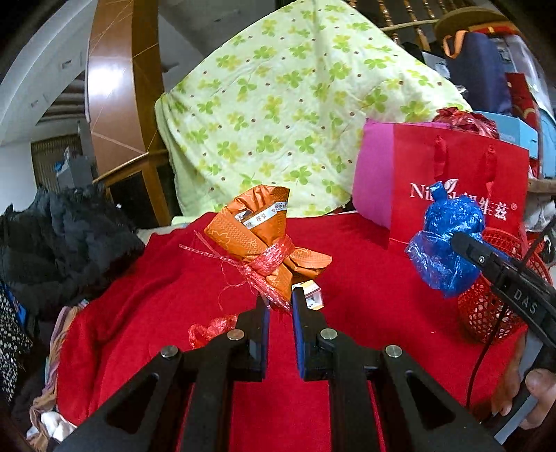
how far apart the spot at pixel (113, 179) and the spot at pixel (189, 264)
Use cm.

73.0 cm

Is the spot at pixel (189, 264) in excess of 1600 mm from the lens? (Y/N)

N

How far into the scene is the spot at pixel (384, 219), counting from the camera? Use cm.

62.6 cm

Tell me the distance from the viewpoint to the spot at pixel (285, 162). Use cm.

100.0 cm

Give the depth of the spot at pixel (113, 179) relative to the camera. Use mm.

856 mm

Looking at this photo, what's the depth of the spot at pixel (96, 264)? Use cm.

48.4 cm

